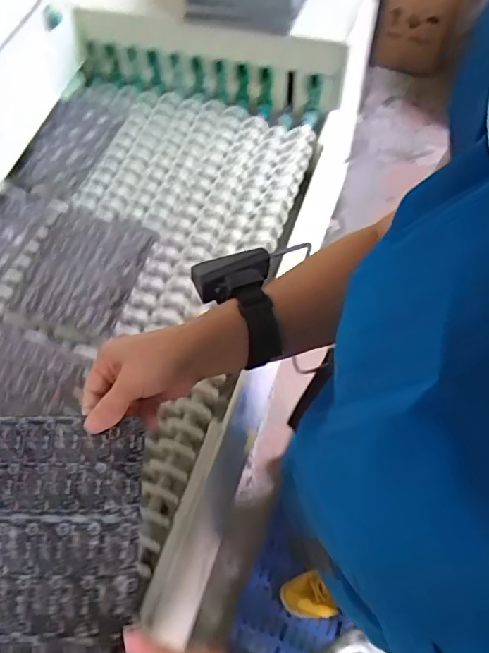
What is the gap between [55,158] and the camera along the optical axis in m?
0.76

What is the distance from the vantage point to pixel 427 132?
80.53 inches

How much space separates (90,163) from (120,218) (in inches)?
4.62

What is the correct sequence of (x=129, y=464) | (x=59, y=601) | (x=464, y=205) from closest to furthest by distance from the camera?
(x=464, y=205)
(x=59, y=601)
(x=129, y=464)

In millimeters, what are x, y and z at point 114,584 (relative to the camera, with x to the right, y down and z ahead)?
(-96, 190, 369)

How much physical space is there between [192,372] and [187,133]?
1.504 feet

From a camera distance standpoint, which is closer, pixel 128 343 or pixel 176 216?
pixel 128 343

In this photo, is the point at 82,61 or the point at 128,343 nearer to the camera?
the point at 128,343

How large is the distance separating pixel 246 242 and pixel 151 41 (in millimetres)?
401

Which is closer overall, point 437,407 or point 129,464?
point 437,407

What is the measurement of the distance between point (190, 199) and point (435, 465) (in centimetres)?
56.5

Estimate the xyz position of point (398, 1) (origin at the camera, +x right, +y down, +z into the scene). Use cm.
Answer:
(54.1, -115.4, 194.3)

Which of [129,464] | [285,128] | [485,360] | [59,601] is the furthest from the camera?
[285,128]

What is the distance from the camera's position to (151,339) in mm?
430

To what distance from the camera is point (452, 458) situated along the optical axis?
0.22m

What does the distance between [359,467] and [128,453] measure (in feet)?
0.75

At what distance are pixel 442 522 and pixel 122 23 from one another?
2.685 feet

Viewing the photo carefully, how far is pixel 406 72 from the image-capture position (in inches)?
82.47

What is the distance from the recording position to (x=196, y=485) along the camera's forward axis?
0.53 metres

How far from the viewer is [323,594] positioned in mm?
1248

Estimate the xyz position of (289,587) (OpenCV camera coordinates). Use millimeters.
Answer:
(108, 642, 1262)

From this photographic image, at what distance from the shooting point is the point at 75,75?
842 millimetres

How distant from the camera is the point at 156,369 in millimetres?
432
